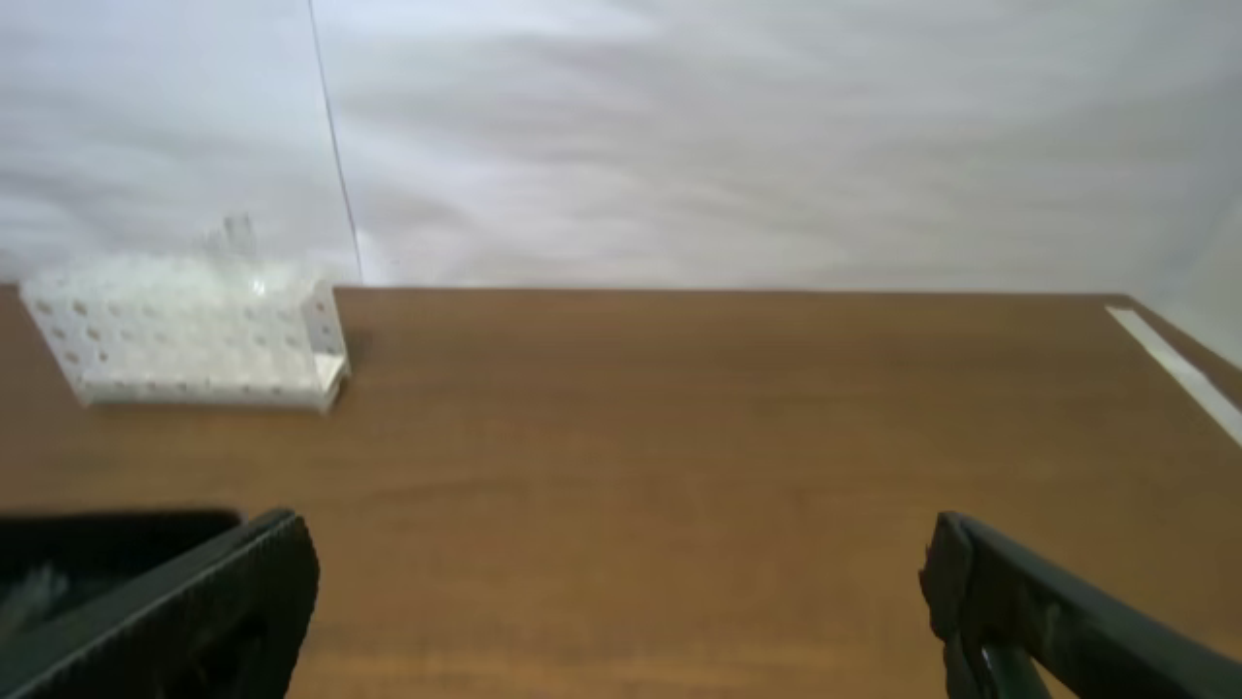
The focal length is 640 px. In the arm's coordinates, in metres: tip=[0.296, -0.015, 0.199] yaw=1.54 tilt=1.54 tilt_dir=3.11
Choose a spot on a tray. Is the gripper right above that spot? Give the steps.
Tray: at (78, 554)
Where the gripper would land: below the picture
Offset right in the picture ≈ -0.272 m
Offset up in the picture ≈ 0.151 m
Picture right, in the arm's axes = (cos(yaw), sin(yaw)) = (cos(1.54), sin(1.54)) = (0.031, 1.000)
Picture up, in the arm's axes = (-sin(yaw), cos(yaw)) = (-1.000, 0.031)
Move = offset right × picture right + offset up × picture up = -0.272 × (0.031, 1.000) + 0.151 × (-1.000, 0.031) = (-0.159, -0.267) m
New position = tip + move = (0.296, -0.015) + (-0.159, -0.267) = (0.137, -0.282) m
Distance to move = √((-0.159)² + (-0.267)²) = 0.311 m
Lined up (within 0.02 m)? 0.311 ≥ 0.02, so no
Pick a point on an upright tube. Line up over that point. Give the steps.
Upright tube: at (237, 233)
Where the gripper would land: below the picture
Offset right in the picture ≈ -0.263 m
Offset up in the picture ≈ 0.337 m
Picture right, in the arm's axes = (cos(yaw), sin(yaw)) = (cos(1.54), sin(1.54)) = (0.031, 1.000)
Picture up, in the arm's axes = (-sin(yaw), cos(yaw)) = (-1.000, 0.031)
Move = offset right × picture right + offset up × picture up = -0.263 × (0.031, 1.000) + 0.337 × (-1.000, 0.031) = (-0.345, -0.253) m
New position = tip + move = (0.296, -0.015) + (-0.345, -0.253) = (-0.049, -0.268) m
Distance to move = √((-0.345)² + (-0.253)²) = 0.428 m
Lined up before the move (within 0.02 m)? 0.428 ≥ 0.02, so no
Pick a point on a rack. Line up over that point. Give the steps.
Rack: at (185, 331)
Where the gripper would land: below the picture
Offset right in the picture ≈ -0.291 m
Offset up in the picture ≈ 0.297 m
Picture right, in the arm's axes = (cos(yaw), sin(yaw)) = (cos(1.54), sin(1.54)) = (0.031, 1.000)
Picture up, in the arm's axes = (-sin(yaw), cos(yaw)) = (-1.000, 0.031)
Move = offset right × picture right + offset up × picture up = -0.291 × (0.031, 1.000) + 0.297 × (-1.000, 0.031) = (-0.306, -0.282) m
New position = tip + move = (0.296, -0.015) + (-0.306, -0.282) = (-0.010, -0.297) m
Distance to move = √((-0.306)² + (-0.282)²) = 0.416 m
Lined up before the move (within 0.02 m)? 0.416 ≥ 0.02, so no
